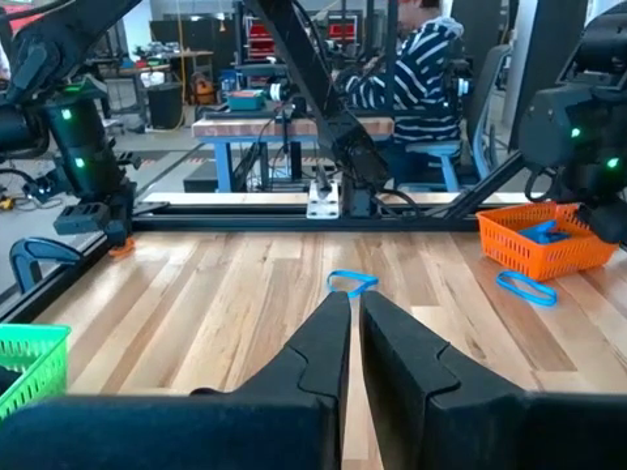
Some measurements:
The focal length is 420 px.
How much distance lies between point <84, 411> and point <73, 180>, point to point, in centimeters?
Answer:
Around 55.6 cm.
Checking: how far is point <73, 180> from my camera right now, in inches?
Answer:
I'd say 20.2 in.
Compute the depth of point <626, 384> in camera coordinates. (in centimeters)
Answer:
It's roughly 34.6 cm from the lens.
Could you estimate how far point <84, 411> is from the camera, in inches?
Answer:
1.4 in from the camera.
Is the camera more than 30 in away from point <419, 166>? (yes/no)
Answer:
yes
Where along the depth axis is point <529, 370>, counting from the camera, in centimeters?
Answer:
36.6 cm or so.
